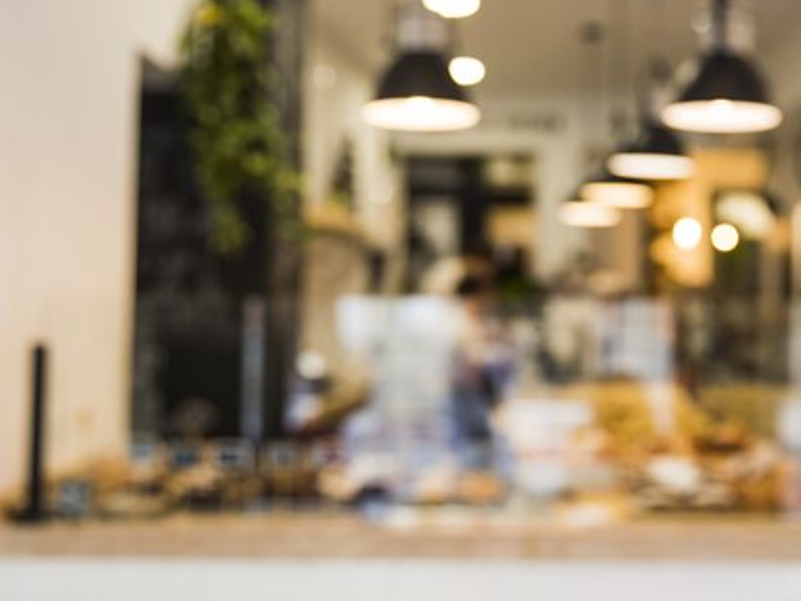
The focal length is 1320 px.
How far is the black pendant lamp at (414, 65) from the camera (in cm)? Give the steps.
Opposite edges: (419, 1), (419, 131)
True size ≈ 31.2 cm
Size in pixels = 131 − 1 = 130 px
Distance = focal length × true size / size in pixels = 1320 × 31.2 / 130 = 316.8 cm
